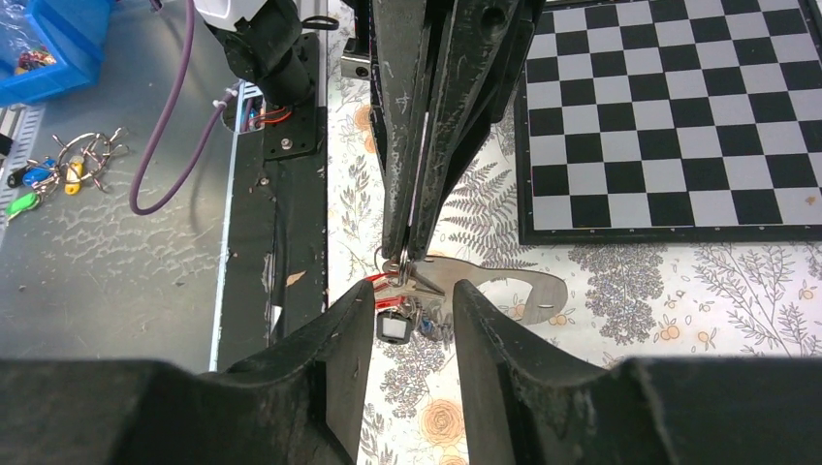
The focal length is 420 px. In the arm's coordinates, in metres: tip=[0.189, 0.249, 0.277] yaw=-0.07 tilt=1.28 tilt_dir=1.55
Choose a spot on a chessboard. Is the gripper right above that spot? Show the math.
Chessboard: pixel (679, 97)
Going straight down, the gripper lands at: (467, 365)
Error right in the picture ≈ 0.234 m
Error up in the picture ≈ 0.260 m
Picture right, in the arm's axes = (cos(yaw), sin(yaw)) = (cos(-0.07), sin(-0.07)) = (0.998, -0.070)
Picture up, in the arm's axes = (-sin(yaw), cos(yaw)) = (0.070, 0.998)
Move = error right × picture right + error up × picture up = 0.234 × (0.998, -0.070) + 0.260 × (0.070, 0.998) = (0.252, 0.243) m
Goal = tip + move = (0.189, 0.249) + (0.252, 0.243) = (0.441, 0.492) m
Length of the move = √(0.252² + 0.243²) = 0.350 m
Lined up (within 0.02 m)? 0.350 ≥ 0.02, so no
